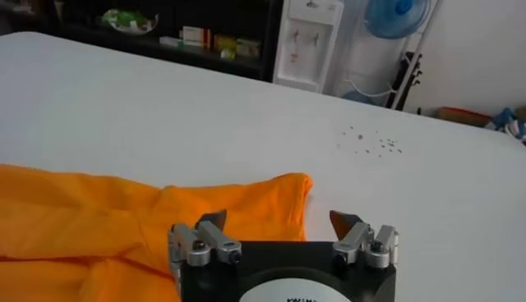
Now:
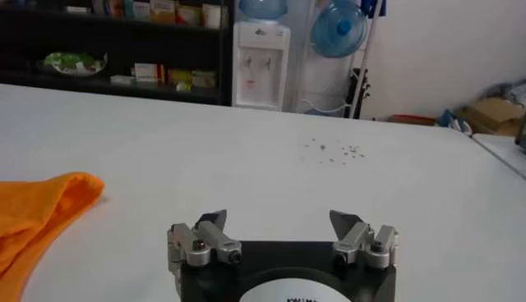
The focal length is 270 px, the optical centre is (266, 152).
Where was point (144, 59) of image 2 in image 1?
[193, 22]
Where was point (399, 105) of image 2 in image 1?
[450, 97]
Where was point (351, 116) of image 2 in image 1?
[395, 104]
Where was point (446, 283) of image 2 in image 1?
[463, 290]
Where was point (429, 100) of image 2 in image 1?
[487, 95]
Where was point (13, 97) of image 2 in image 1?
[79, 54]
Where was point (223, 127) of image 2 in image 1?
[264, 104]
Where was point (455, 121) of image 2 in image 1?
[515, 122]
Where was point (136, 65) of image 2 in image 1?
[185, 27]
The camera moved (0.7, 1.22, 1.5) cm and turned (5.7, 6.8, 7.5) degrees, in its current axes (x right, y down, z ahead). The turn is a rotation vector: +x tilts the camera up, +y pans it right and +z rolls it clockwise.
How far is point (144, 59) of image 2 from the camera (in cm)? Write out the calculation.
Same point in image 1: (193, 22)
Lens distortion: small
Without the rotation = (193, 22) rotated by (-5.7, -6.8, -7.5) degrees = (146, 61)
Disparity in x = 146 - 144 = 2 px, too small to triangulate
Depth ~ 181.8 cm
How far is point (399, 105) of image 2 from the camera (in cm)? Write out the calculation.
Same point in image 1: (450, 97)
Lens distortion: small
Without the rotation = (450, 97) rotated by (-5.7, -6.8, -7.5) degrees = (398, 108)
Disparity in y = 108 - 105 = 3 px, too small to triangulate
Depth ~ 194.6 cm
